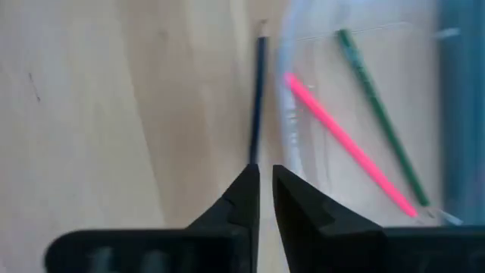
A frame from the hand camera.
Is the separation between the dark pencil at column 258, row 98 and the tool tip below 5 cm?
no
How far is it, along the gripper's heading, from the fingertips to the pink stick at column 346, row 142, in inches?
3.5
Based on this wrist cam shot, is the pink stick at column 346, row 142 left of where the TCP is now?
no
